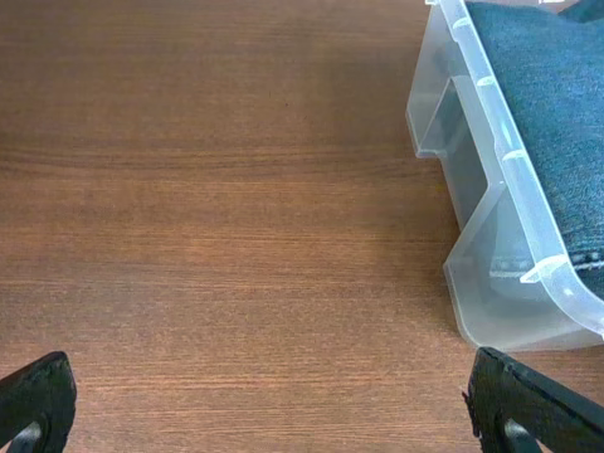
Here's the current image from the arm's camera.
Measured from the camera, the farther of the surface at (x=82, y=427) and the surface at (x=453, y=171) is the surface at (x=453, y=171).
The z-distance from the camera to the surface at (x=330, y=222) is 13.2 in.
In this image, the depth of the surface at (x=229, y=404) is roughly 10.4 in.
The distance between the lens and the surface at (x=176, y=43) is 16.9 in.
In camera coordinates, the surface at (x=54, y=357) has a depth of 3.4 in.
